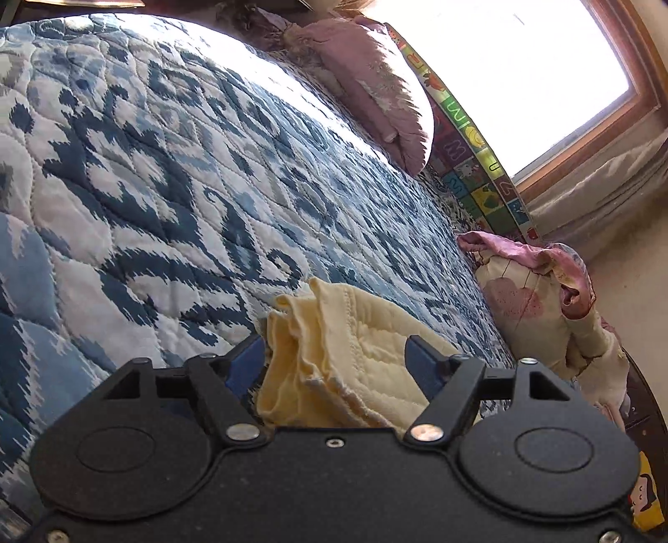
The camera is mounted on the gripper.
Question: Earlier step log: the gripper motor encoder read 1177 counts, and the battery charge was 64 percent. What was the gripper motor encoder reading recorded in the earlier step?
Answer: 1177 counts

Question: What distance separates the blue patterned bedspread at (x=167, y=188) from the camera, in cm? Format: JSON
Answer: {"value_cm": 19.8}

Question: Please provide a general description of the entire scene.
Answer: The photo shows a bed with a quilted, patterned cover beside a bright window, with a pillow and some bundled fabric near its far edge. A folded yellow cloth lies on the bed, close to the two dark gripper fingers at the bottom of the view. A colourful strip with letters and pictures stands along the side of the bed near the window.

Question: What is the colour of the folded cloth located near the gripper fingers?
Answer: The folded cloth is pale yellow.

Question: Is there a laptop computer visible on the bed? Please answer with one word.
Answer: No

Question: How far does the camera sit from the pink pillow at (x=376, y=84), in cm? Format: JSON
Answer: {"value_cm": 91.4}

